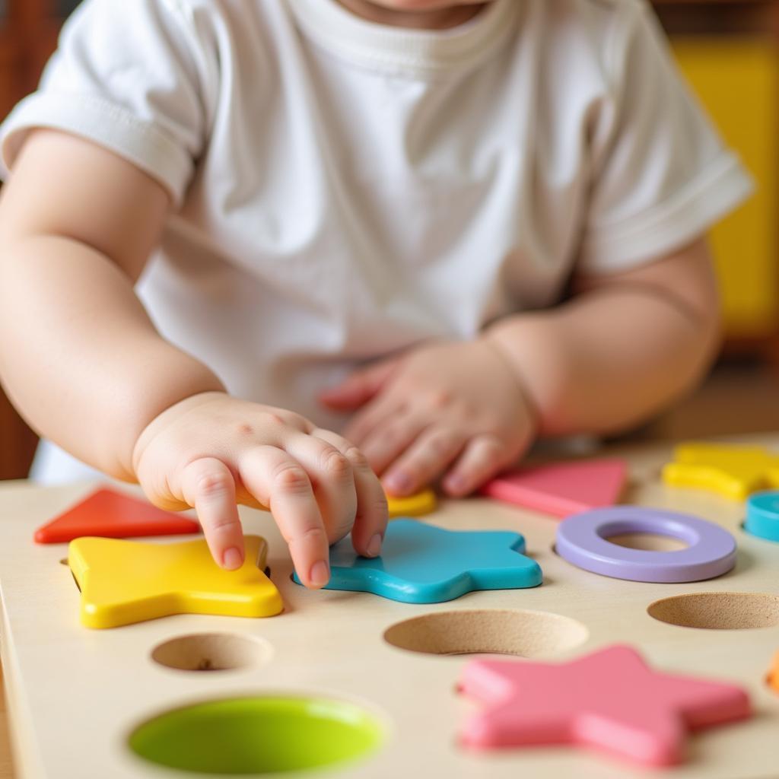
Operator: Quick one: the yellow star piece at pixel (167, 581) or the colorful wooden shape at pixel (596, 706), which is farther out from the camera?
Robot: The yellow star piece is farther.
Operator: From the image, estimate how long the colorful wooden shape at pixel (596, 706) really is.
Robot: 7.1 centimeters.
Operator: How long is it, the yellow star piece at pixel (167, 581)?
Robot: I make the yellow star piece at pixel (167, 581) about 5.8 centimeters.
